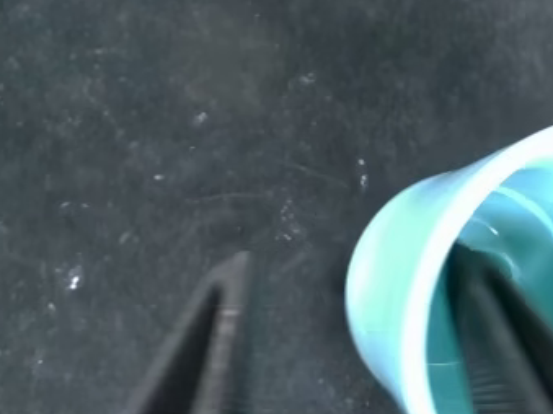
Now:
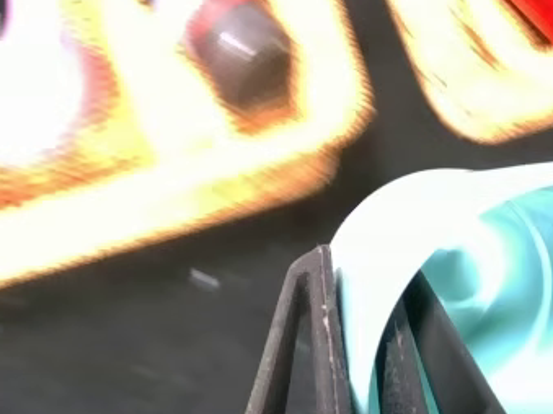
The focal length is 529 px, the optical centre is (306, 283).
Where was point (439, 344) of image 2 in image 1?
on the gripper
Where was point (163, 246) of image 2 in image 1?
out of view
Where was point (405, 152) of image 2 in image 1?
out of view
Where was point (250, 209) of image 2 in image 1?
out of view
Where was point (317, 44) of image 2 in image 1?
out of view
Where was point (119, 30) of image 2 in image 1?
out of view
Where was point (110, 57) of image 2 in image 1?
out of view
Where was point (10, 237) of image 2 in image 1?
out of view
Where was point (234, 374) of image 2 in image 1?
out of view
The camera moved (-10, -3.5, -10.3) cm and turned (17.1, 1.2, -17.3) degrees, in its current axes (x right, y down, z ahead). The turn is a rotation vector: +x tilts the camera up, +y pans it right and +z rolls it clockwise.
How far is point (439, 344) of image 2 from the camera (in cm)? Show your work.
In image 1: it moves with the camera, so can't triangulate
Depth by eye ≈ 10.5 cm
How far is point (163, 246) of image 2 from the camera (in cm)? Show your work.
In image 1: out of view, so can't triangulate
Depth by eye ≈ 26.0 cm
